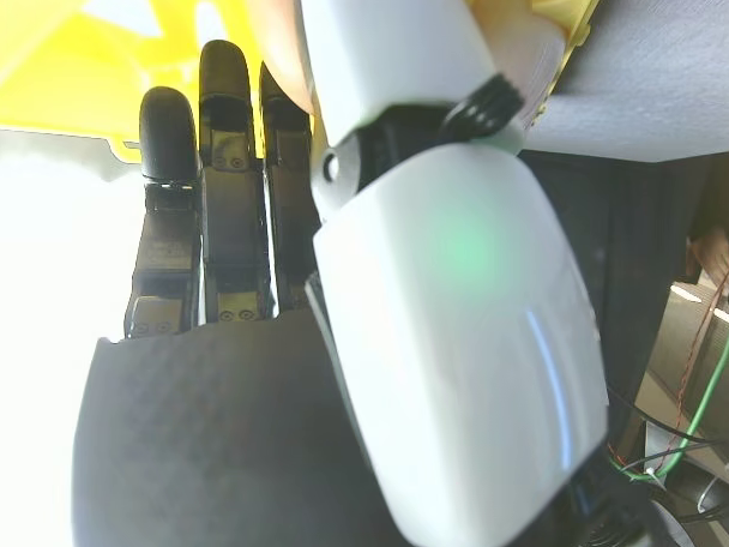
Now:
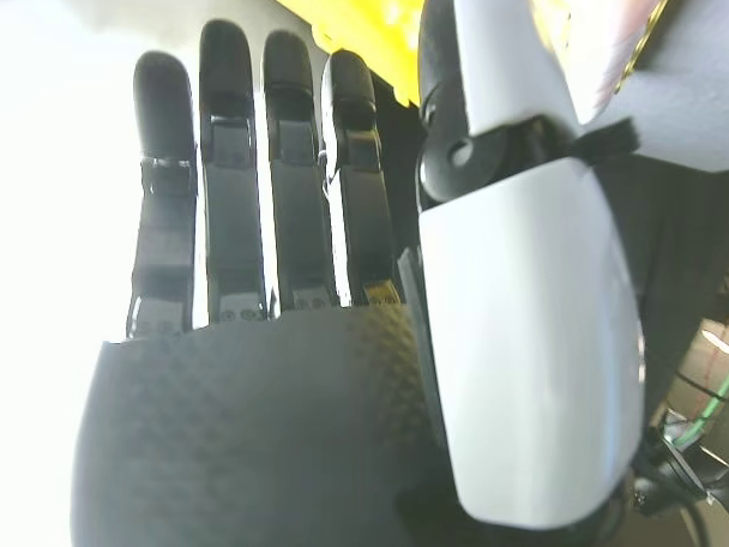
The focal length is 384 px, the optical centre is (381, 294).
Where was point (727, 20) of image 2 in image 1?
[644, 46]
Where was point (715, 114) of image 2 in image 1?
[646, 123]
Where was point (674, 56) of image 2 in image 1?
[589, 81]
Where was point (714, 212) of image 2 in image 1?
[660, 191]
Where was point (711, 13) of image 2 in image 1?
[624, 40]
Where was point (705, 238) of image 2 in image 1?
[655, 217]
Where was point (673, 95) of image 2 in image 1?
[596, 112]
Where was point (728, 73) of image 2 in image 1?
[655, 92]
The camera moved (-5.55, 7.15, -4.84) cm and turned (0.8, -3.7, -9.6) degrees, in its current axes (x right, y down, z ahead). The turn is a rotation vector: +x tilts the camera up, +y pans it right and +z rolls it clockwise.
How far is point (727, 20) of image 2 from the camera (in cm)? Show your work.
In image 1: (644, 46)
Lens distortion: too large to triangulate
Estimated depth: about 20.3 cm
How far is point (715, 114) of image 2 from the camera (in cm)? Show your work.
In image 1: (646, 123)
Lens distortion: too large to triangulate
Estimated depth: about 33.4 cm
